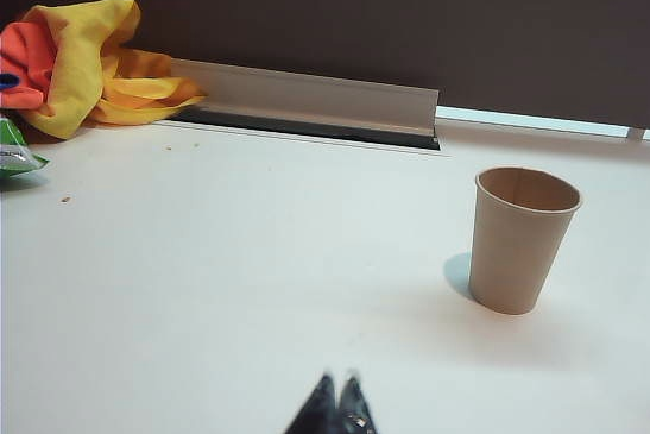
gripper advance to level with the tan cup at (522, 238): 23.5cm
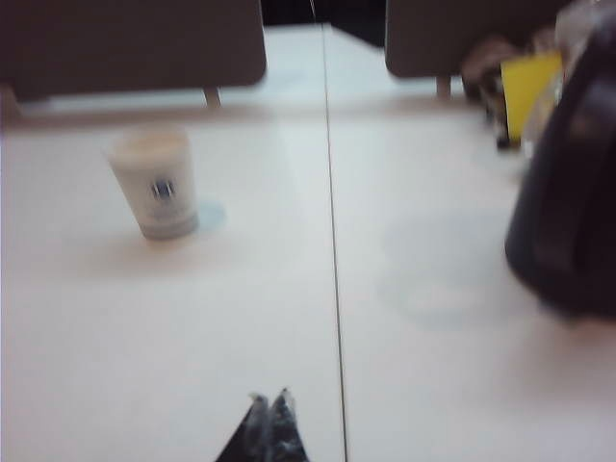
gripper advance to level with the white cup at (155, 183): 27.1cm
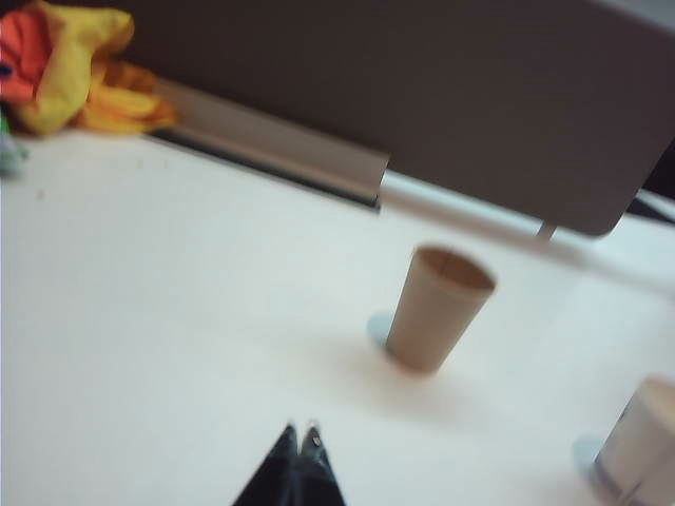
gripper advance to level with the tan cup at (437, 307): 24.3cm
